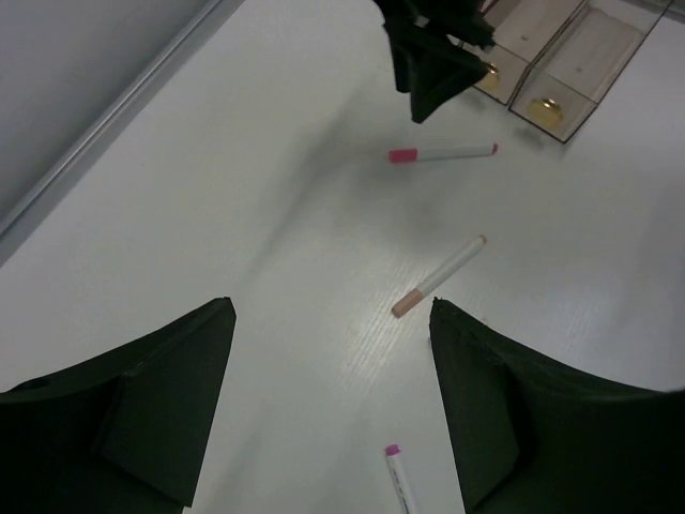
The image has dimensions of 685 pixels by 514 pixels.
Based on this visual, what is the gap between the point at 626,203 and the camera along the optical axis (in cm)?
45.4

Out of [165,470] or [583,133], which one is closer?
[165,470]

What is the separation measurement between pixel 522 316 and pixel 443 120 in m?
0.239

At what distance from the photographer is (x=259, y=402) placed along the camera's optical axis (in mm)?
374

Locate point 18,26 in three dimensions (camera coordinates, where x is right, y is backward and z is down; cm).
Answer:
(-30.4, -38.6, -21.4)

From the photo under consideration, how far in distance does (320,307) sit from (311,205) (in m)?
0.112

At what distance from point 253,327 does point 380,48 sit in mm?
376

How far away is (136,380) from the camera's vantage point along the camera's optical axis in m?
0.084

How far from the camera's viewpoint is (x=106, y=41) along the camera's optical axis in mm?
469

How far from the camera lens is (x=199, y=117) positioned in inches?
18.96

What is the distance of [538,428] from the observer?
2.61 inches

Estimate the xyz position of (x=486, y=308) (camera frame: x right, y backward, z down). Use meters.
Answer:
(0.137, -0.409, 0.050)

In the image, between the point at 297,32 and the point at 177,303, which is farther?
the point at 297,32

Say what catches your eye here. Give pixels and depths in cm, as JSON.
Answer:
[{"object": "magenta cap", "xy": [392, 451], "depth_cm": 36.0}, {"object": "pink-capped pen", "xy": [442, 153], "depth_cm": 47.1}, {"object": "tan-capped pen", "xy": [438, 276], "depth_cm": 41.6}, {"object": "box", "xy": [557, 64], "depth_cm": 52.3}]

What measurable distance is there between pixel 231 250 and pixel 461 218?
0.241 metres

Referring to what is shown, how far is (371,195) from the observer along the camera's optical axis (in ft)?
1.478

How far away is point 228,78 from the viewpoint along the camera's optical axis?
19.77 inches

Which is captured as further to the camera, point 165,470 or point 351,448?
point 351,448
